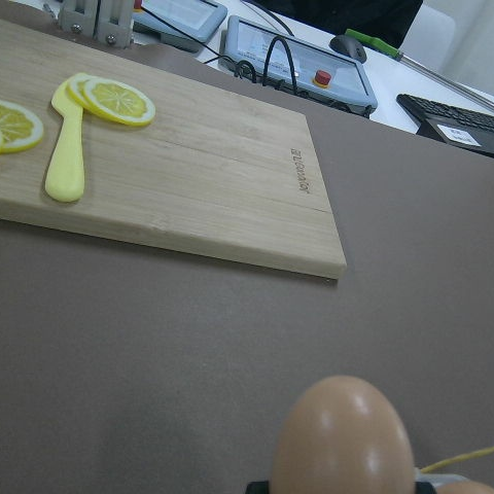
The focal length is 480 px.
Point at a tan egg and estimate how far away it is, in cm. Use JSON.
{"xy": [343, 439], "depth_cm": 13.4}
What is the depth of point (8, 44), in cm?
40.4
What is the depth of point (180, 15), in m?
0.85
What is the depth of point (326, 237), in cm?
38.7
